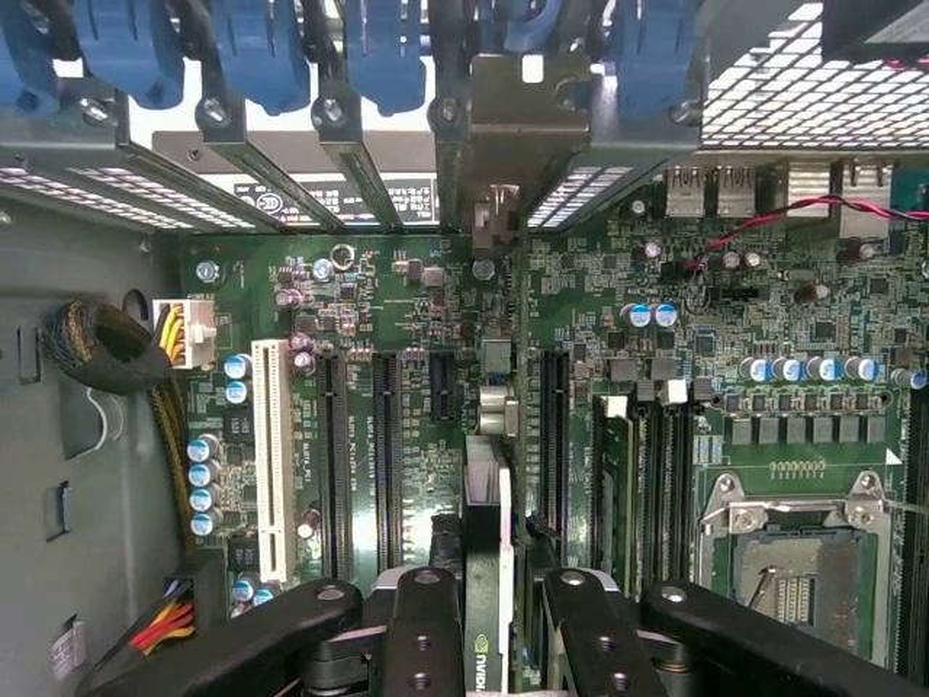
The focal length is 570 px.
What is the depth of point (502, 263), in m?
0.212
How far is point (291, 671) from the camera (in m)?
0.088
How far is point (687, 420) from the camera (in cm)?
21.5
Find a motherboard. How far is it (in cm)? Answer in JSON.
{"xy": [717, 413], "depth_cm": 21.7}
